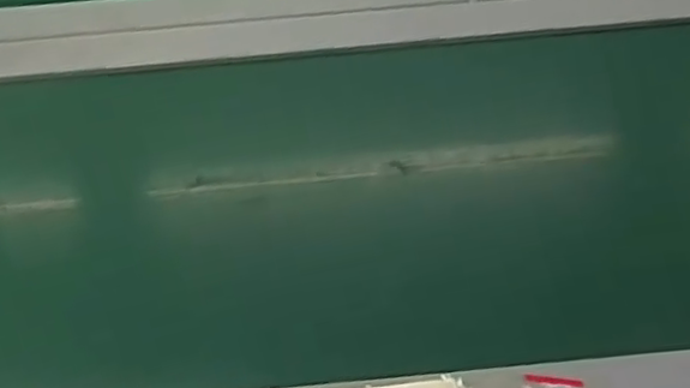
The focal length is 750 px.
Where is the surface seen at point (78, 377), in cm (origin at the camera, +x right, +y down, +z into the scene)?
(-37.4, 25.8, 100.3)

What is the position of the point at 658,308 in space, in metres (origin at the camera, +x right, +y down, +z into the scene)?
(0.840, 0.315, 2.050)

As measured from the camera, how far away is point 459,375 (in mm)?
499

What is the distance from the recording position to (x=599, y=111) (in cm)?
170.5

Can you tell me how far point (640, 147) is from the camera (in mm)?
1791

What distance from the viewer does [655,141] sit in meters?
1.75

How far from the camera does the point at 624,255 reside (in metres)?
2.02

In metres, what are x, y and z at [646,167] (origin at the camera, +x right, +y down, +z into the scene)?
(0.691, -0.052, 1.792)

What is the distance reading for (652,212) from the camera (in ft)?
6.26

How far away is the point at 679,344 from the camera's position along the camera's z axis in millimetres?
2037

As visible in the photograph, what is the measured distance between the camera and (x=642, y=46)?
1534 millimetres

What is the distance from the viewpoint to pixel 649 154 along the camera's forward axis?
5.808ft

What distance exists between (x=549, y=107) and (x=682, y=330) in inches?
30.16
